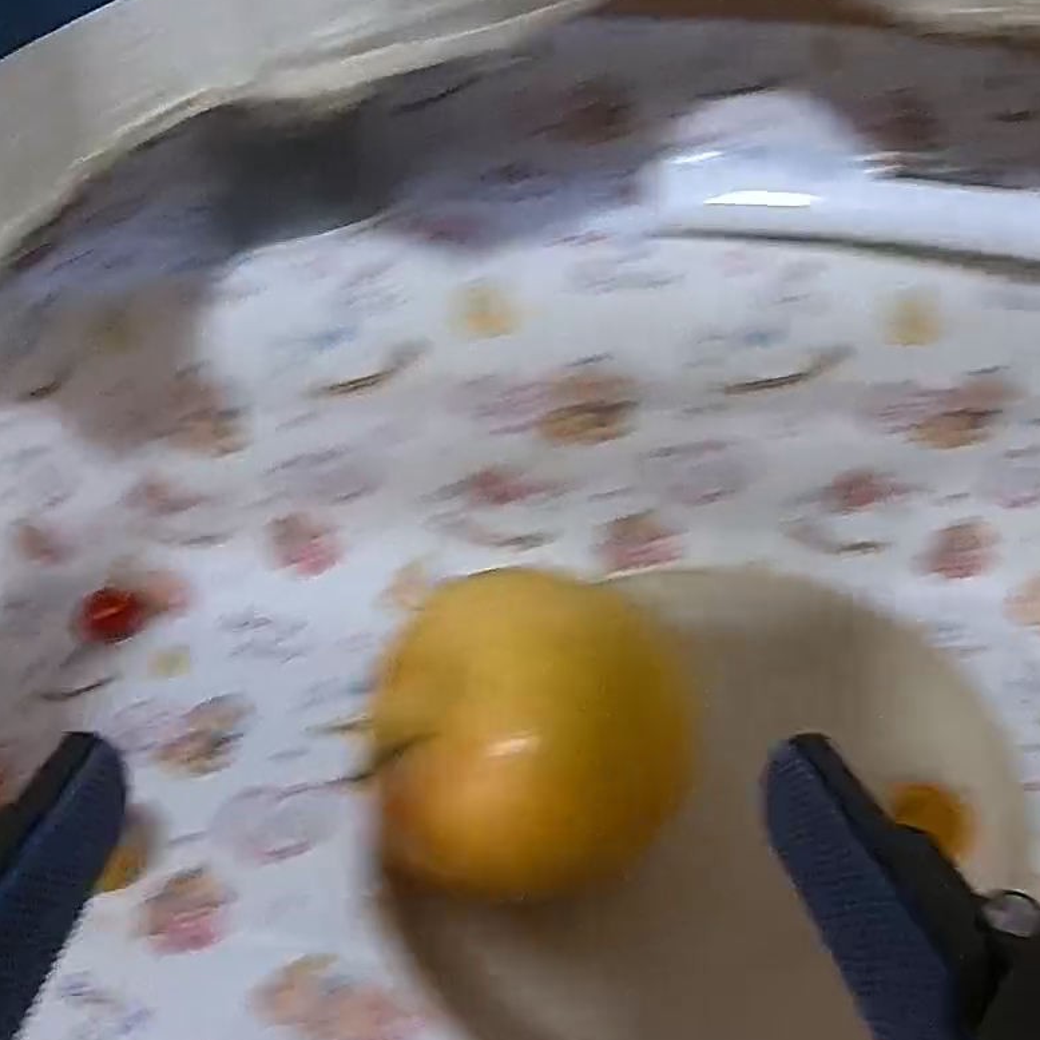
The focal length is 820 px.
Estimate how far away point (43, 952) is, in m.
0.077
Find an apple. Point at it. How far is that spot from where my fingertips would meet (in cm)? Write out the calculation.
Where the fingertips would meet: at (454, 733), depth ~ 12.9 cm
Apple: at (535, 737), depth ~ 17.4 cm
Ahead = object depth - fingertip depth = 17.4 - 12.9 = 4.5 cm
Right of the fingertips ~ 1.8 cm
Down from the fingertips ~ 1.4 cm
Straight-line distance = sqrt(ahead**2 + right**2 + down**2) = sqrt(4.5**2 + 1.8**2 + 1.4**2) = 5.0 cm
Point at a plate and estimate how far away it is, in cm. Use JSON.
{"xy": [715, 1011], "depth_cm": 17.7}
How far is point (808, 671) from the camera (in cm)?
25.6
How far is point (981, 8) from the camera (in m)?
0.137
